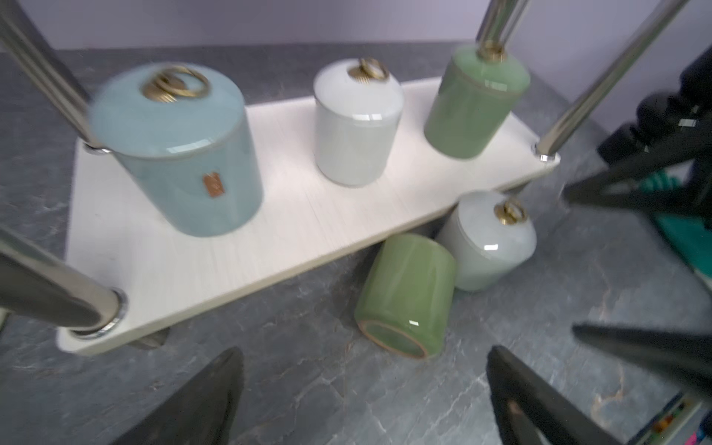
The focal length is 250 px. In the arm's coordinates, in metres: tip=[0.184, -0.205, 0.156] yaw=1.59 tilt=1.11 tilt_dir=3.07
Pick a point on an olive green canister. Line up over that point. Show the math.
Olive green canister: at (473, 104)
Going straight down, the gripper lands at: (329, 390)
Gap right in the image: about 0.114 m
Gap up in the image: about 0.212 m
Image right, in the arm's axes = (cos(yaw), sin(yaw)) = (cos(1.59), sin(1.59)) = (-0.019, 1.000)
Image up, in the arm's axes = (-sin(yaw), cos(yaw)) = (-1.000, -0.019)
Move = gap right * image right + gap up * image up = 0.114 * (-0.019, 1.000) + 0.212 * (-1.000, -0.019) = (-0.214, 0.110) m
Target = tip + move = (0.184, -0.205) + (-0.214, 0.110) = (-0.030, -0.095) m
Length of the move = sqrt((-0.214)^2 + 0.110^2) = 0.241 m
Lined up before moving (within 0.02 m)? 0.241 >= 0.02, so no
